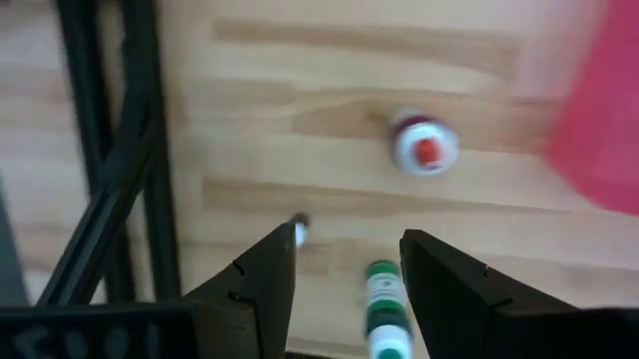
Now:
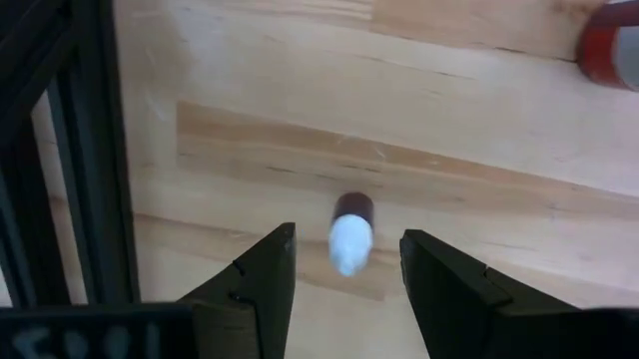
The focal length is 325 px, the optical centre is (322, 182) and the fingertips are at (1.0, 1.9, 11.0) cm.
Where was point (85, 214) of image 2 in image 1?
[155, 250]
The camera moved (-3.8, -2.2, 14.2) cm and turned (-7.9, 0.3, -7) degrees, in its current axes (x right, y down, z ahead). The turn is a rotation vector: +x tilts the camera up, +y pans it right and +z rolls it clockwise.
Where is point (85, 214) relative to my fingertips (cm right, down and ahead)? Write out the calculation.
Match in image 1: (155, 250)
Lens distortion: small
Without the rotation = (155, 250) rotated by (7.9, -0.3, 7) degrees = (151, 184)
Shift in x = 151 − 85 = 66 px
Pixels from centre = 151 − 322 = -171 px
Depth = (focal length × move right − pixels from centre × move ahead) ÷ shift = (325 × (-3.8) − (-171) × 14.2) ÷ 66 = (-1235 − (-2428.2)) ÷ 66 = 1193.2 ÷ 66 = 18.1 cm
Right of the camera ≈ -13.4 cm
Down from the camera ≈ 1.8 cm
Offset = (right, down, depth) − fingertips = (-13.4, 1.8, 18.1) − (1.0, 1.9, 11.0) = (-14.4, -0.1, 7.1) cm
Would the fingertips close on that exact spot? no
